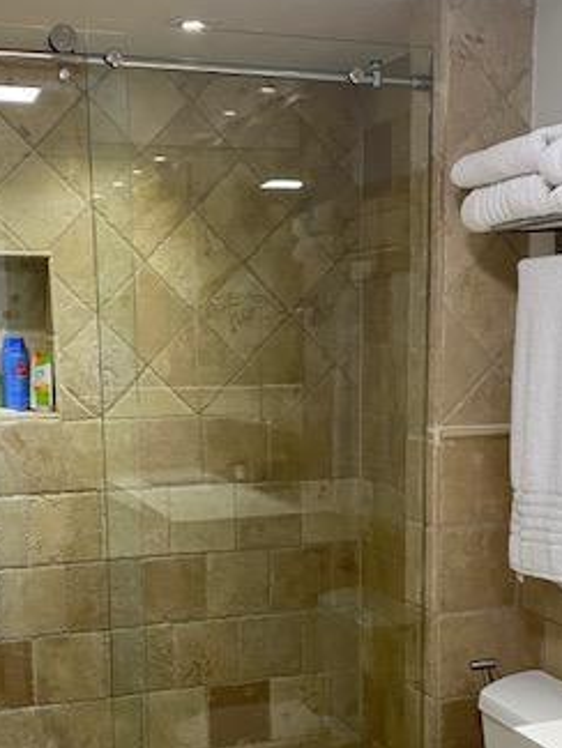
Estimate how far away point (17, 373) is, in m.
3.16
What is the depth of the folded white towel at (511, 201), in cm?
230.8
